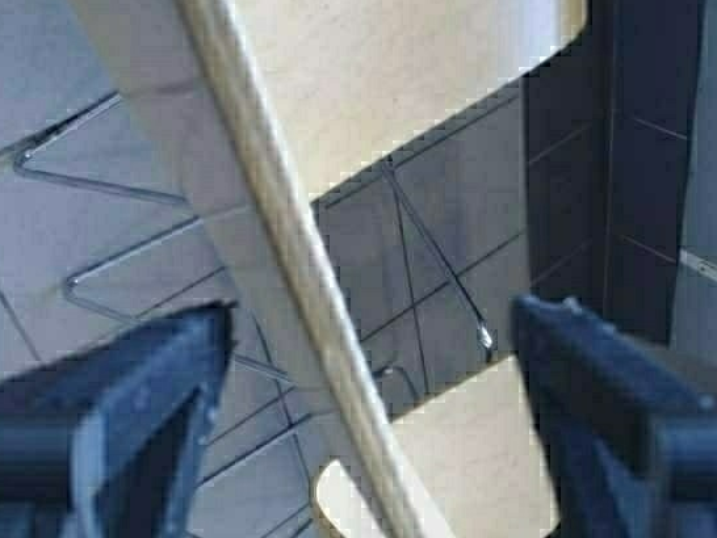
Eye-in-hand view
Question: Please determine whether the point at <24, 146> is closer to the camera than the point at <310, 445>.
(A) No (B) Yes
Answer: B

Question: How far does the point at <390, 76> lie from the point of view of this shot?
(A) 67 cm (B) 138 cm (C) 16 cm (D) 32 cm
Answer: A

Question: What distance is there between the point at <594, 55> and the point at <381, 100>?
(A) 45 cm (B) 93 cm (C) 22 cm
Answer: B

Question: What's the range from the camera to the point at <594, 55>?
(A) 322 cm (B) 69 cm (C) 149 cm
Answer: C

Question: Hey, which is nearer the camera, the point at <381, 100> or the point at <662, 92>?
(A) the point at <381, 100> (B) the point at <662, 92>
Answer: A

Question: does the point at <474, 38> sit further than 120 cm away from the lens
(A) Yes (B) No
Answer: B

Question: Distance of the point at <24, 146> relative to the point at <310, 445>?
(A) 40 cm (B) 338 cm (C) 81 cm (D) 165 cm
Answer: C

